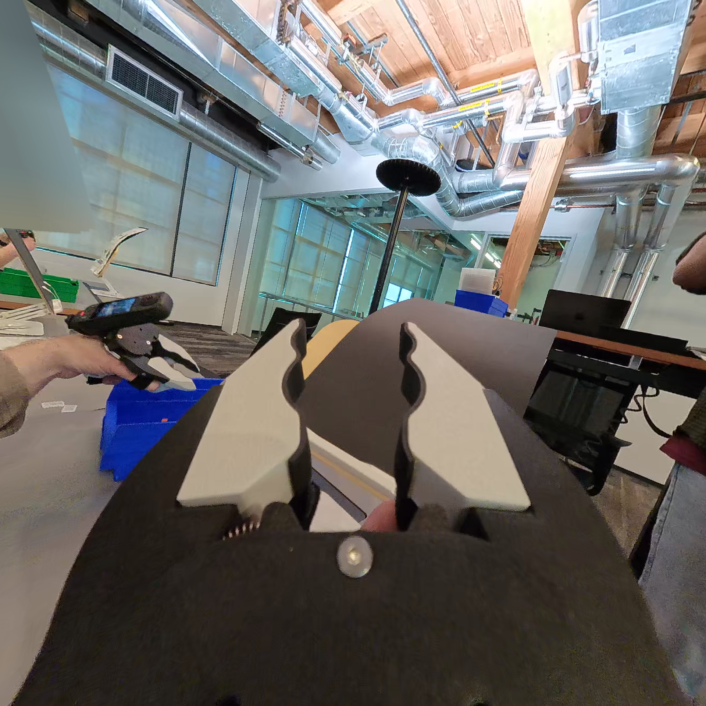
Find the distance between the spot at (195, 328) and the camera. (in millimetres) 4992mm
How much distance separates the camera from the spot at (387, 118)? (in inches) 112.8in
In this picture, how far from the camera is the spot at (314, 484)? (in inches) 22.4in
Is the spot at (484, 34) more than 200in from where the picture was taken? Nope
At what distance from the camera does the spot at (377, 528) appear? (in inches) 3.5in
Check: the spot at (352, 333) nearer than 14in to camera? Nope
